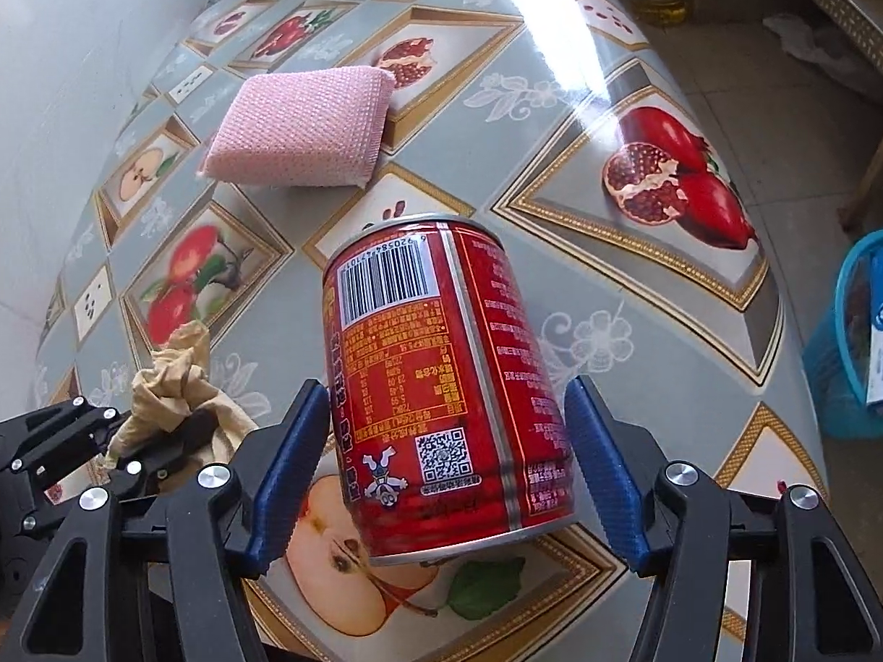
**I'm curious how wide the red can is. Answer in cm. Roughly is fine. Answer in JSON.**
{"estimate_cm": 5}

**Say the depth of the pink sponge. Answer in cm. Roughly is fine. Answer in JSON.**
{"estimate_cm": 22}

